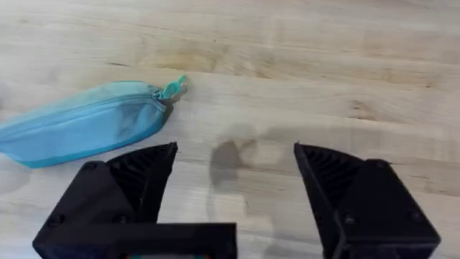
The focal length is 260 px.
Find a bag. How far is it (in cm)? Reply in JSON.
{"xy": [106, 118], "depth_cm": 31.7}
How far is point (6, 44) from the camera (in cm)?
42.3
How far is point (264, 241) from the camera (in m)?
0.367
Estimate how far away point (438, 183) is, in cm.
35.8
